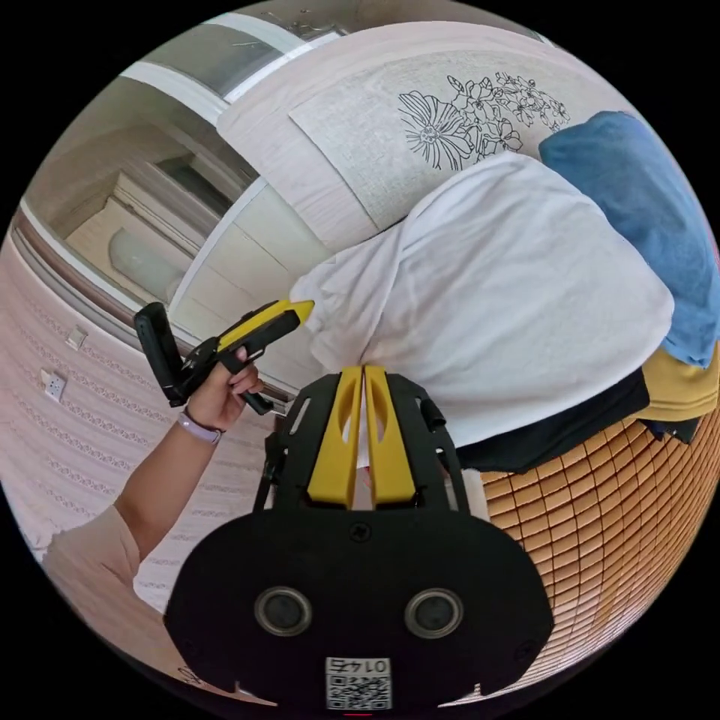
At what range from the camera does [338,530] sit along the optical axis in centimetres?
4.4

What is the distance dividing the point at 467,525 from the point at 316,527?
4.0 centimetres

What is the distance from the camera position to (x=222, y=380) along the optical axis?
19.4 cm

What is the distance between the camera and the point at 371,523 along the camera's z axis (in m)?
0.05

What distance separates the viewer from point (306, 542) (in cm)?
4.1

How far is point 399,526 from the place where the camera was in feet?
0.15

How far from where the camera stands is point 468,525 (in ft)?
0.14

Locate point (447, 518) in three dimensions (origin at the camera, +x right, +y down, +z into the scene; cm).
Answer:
(2.3, 4.1, 4.5)

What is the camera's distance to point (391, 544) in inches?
1.60

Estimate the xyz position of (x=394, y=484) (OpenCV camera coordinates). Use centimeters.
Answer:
(1.1, 3.7, 6.0)

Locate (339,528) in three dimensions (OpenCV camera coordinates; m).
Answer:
(-0.005, 0.041, 0.045)

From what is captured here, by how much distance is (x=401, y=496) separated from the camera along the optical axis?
5.7 cm

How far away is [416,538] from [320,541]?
2.4 cm

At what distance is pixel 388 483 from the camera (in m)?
0.06

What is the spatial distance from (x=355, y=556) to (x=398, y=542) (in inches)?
0.43
